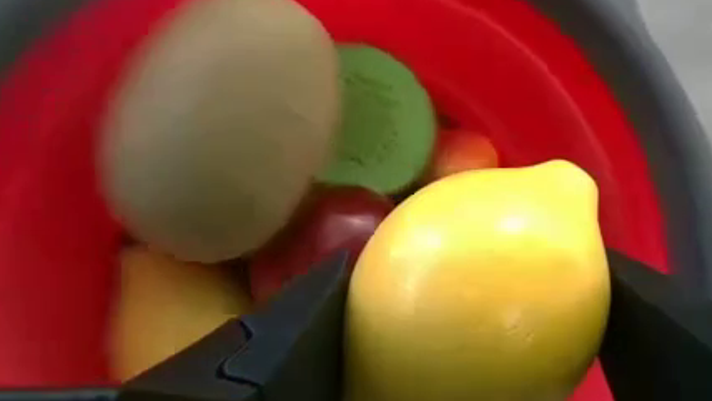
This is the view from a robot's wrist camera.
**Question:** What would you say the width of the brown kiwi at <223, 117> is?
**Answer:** Somewhere near 5.4 centimeters.

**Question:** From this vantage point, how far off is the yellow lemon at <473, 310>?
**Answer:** Close to 8.1 centimeters.

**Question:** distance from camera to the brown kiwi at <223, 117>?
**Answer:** Roughly 12.1 centimeters from the viewpoint.

